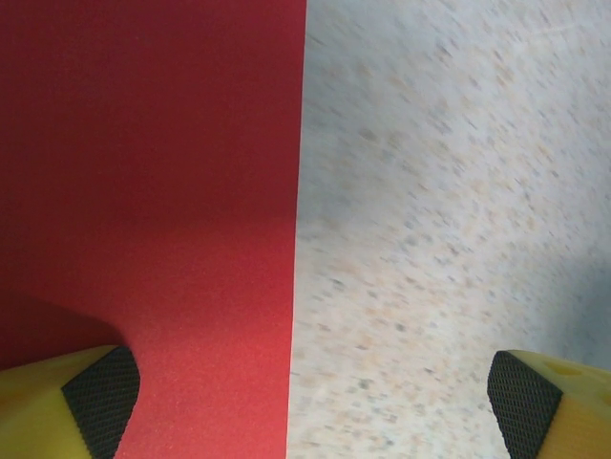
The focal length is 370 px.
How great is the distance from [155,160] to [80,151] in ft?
0.050

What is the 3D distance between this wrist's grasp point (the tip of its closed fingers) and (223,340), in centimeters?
2.8

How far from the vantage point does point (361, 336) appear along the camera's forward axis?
0.450 feet

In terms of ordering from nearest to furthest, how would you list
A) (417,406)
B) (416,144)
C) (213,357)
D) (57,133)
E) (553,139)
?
1. (57,133)
2. (213,357)
3. (416,144)
4. (417,406)
5. (553,139)

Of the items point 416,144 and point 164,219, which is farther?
point 416,144

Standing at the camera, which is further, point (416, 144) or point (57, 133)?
point (416, 144)

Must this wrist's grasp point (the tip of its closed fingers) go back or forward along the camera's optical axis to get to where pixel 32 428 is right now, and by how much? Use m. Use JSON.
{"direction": "back", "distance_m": 0.032}

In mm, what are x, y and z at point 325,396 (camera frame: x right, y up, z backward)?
(7, -60, -133)

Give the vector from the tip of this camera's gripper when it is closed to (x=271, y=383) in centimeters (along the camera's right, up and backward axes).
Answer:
(-1.2, -1.5, -2.5)

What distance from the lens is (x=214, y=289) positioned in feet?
0.332

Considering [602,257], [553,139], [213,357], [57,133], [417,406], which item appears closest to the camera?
[57,133]

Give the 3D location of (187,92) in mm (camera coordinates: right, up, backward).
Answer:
(-28, 33, -88)

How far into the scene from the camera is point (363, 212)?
0.416ft

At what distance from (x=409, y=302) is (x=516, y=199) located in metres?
0.081

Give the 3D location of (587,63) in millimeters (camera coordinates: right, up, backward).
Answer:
(148, 86, -193)

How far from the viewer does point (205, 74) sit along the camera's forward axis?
0.295ft

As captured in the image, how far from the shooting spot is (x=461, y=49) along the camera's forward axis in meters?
0.139

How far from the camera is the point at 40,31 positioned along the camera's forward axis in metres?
0.072

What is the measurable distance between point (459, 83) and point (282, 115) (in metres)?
0.080

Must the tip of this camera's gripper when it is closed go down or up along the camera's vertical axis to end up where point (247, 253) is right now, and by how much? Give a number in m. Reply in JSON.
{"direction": "up", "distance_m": 0.027}

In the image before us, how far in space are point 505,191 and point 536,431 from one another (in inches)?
4.86

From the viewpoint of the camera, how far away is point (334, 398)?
0.136 m

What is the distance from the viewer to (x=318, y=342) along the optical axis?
0.126 meters

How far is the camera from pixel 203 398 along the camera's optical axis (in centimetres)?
10.6

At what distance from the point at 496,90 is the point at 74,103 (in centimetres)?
15.4

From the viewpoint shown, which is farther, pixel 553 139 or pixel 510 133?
pixel 553 139

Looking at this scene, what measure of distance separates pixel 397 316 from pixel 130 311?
9.8 cm
